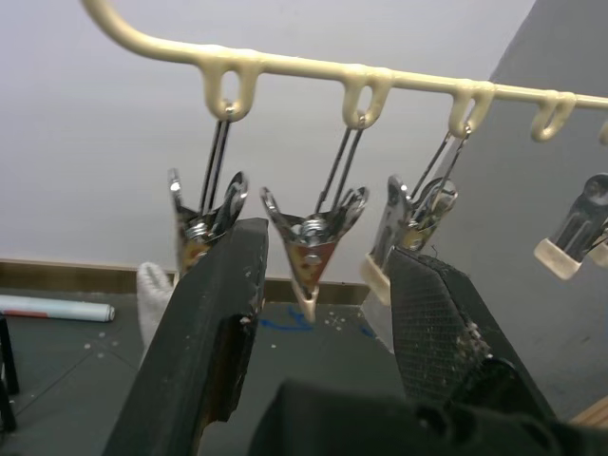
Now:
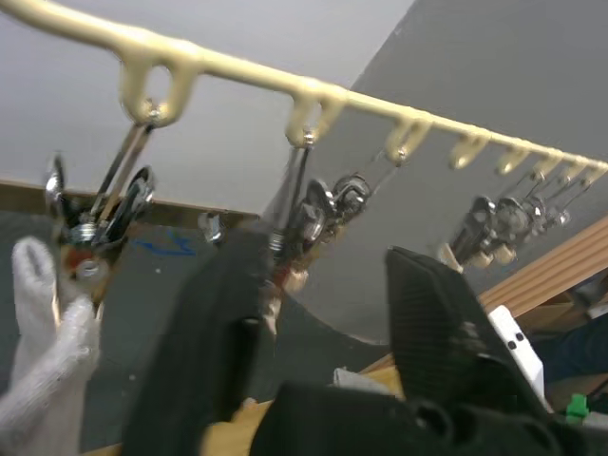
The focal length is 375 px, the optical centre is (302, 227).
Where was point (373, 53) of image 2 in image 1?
hidden
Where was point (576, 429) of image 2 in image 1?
on the gripper
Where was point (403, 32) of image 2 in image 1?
[521, 58]
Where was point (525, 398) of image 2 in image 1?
on the gripper
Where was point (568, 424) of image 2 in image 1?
on the gripper
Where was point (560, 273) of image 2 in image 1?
out of view
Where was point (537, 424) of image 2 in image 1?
on the gripper
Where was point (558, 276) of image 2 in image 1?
out of view
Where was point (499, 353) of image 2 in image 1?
on the gripper
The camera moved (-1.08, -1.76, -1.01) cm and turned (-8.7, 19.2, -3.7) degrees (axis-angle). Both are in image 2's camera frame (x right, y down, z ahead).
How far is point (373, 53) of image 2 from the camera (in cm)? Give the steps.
Match in image 1: hidden, so can't triangulate
Depth by eye ~ 93.7 cm
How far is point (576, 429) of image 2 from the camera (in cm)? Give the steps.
Match in image 1: it moves with the camera, so can't triangulate
Depth by eye ~ 4.9 cm
